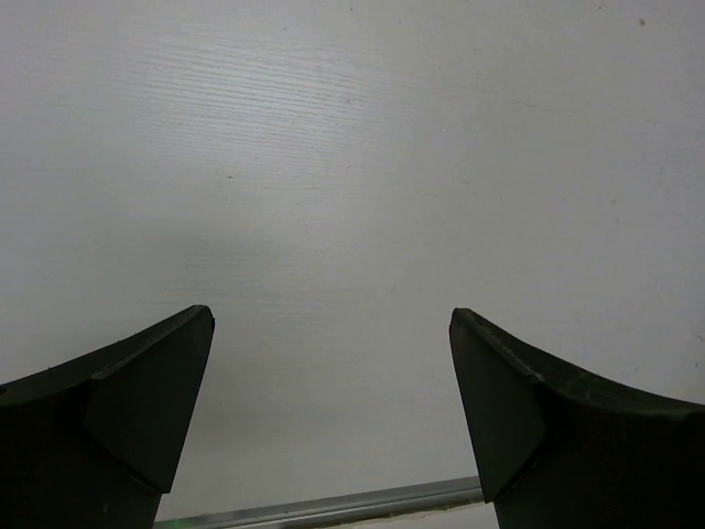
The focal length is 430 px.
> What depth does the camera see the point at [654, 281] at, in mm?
489 millimetres
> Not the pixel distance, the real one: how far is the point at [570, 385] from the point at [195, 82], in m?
0.333 metres
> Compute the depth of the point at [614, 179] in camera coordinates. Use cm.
45.1 centimetres
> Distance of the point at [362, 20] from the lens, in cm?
35.4 centimetres
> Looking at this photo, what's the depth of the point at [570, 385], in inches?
3.1 inches
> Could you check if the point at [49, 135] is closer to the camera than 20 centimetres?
No
